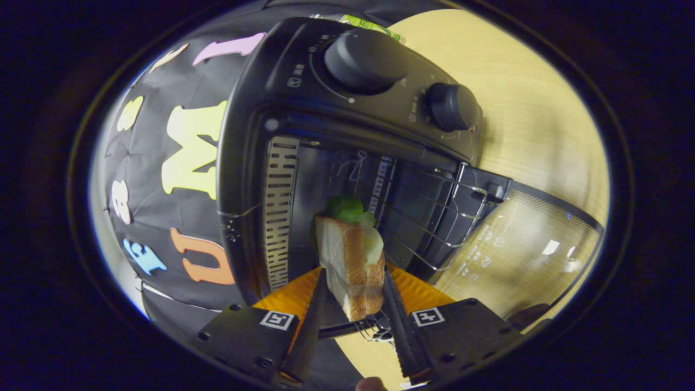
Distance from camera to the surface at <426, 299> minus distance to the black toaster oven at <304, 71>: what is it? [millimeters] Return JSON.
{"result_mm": 28}
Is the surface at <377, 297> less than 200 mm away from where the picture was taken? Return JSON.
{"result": true}
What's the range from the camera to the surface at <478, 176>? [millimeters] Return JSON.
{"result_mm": 110}
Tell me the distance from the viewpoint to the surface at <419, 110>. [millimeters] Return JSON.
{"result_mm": 78}
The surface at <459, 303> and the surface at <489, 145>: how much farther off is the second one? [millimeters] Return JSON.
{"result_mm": 58}
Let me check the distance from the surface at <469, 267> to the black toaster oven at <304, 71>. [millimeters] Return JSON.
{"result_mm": 208}
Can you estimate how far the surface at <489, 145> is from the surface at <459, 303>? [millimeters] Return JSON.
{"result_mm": 153}
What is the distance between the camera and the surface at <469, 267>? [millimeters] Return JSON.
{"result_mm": 129}
